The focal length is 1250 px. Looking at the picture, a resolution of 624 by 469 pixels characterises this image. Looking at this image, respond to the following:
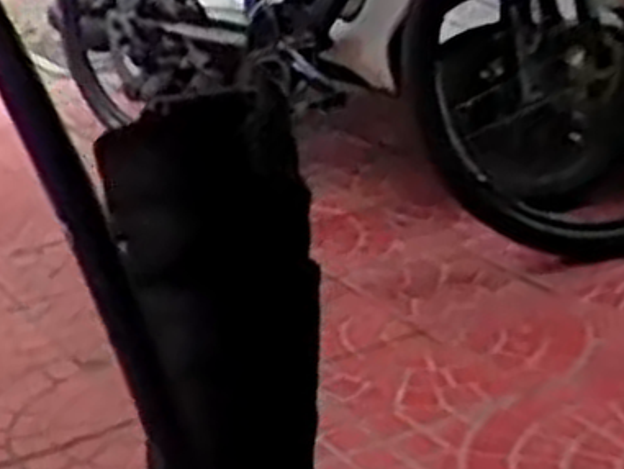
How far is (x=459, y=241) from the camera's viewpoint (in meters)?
2.311

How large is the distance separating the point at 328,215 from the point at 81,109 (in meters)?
0.799

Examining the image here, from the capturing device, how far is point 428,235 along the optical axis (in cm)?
232.3

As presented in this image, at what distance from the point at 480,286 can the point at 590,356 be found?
301mm

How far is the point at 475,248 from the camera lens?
2306mm

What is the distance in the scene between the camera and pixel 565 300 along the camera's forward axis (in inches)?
84.07

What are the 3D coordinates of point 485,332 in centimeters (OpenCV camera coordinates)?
(26.4, 15.3, 199.5)

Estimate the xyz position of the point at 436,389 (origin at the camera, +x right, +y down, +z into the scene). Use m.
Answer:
(0.173, 0.220, 1.810)

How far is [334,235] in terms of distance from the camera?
2170mm

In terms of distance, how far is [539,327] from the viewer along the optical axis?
202.6 cm

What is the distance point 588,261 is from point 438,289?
0.296 meters

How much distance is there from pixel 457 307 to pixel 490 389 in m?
0.300

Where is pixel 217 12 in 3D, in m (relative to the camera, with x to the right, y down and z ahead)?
(-0.210, -0.483, 2.748)

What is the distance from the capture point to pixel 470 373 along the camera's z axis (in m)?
1.855

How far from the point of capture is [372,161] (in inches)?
100.59

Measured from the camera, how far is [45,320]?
6.794ft

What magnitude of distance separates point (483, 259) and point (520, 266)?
0.062 meters
